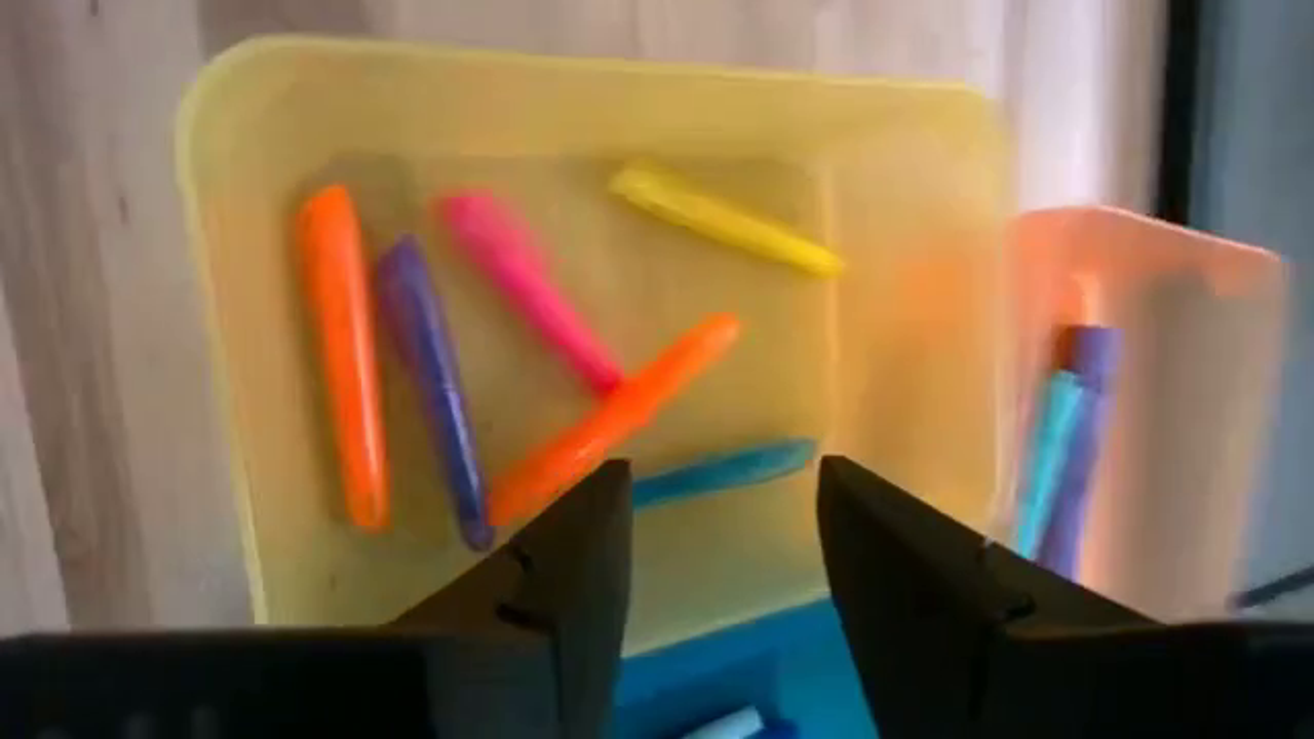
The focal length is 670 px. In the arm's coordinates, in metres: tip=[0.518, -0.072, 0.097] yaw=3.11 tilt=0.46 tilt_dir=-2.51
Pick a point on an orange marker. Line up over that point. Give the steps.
Orange marker: pixel (567, 458)
Spot straight below the gripper: (574, 409)
Offset right in the image: about -0.004 m
Offset up in the image: about -0.013 m
Image right, in the arm's axes = (cos(yaw), sin(yaw)) = (cos(3.11), sin(3.11)) = (-1.000, 0.032)
Image up, in the arm's axes = (-sin(yaw), cos(yaw)) = (-0.032, -1.000)
Move = offset right * image right + offset up * image up = -0.004 * (-1.000, 0.032) + (-0.013) * (-0.032, -1.000) = (0.004, 0.013) m
Target = tip + move = (0.518, -0.072) + (0.004, 0.013) = (0.522, -0.059) m
Length of the move = sqrt(0.004^2 + 0.013^2) = 0.014 m
Lined up before the move (within 0.02 m)? 0.014 < 0.02, so yes
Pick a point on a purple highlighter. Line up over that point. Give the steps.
Purple highlighter: pixel (1089, 341)
Spot straight below the gripper: (574, 409)
Offset right in the image: about 0.216 m
Offset up in the image: about 0.019 m
Image right, in the arm's axes = (cos(yaw), sin(yaw)) = (cos(3.11), sin(3.11)) = (-1.000, 0.032)
Image up, in the arm's axes = (-sin(yaw), cos(yaw)) = (-0.032, -1.000)
Move = offset right * image right + offset up * image up = 0.216 * (-1.000, 0.032) + 0.019 * (-0.032, -1.000) = (-0.217, -0.012) m
Target = tip + move = (0.518, -0.072) + (-0.217, -0.012) = (0.301, -0.084) m
Length of the move = sqrt((-0.217)^2 + (-0.012)^2) = 0.217 m
Lined up before the move (within 0.02 m)? 0.217 >= 0.02, so no
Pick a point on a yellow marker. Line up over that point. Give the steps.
Yellow marker: pixel (645, 185)
Spot straight below the gripper: (574, 409)
Offset right in the image: about 0.020 m
Offset up in the image: about 0.066 m
Image right, in the arm's axes = (cos(yaw), sin(yaw)) = (cos(3.11), sin(3.11)) = (-1.000, 0.032)
Image up, in the arm's axes = (-sin(yaw), cos(yaw)) = (-0.032, -1.000)
Move = offset right * image right + offset up * image up = 0.020 * (-1.000, 0.032) + 0.066 * (-0.032, -1.000) = (-0.022, -0.065) m
Target = tip + move = (0.518, -0.072) + (-0.022, -0.065) = (0.496, -0.137) m
Length of the move = sqrt((-0.022)^2 + (-0.065)^2) = 0.069 m
Lined up before the move (within 0.02 m)? 0.069 >= 0.02, so no
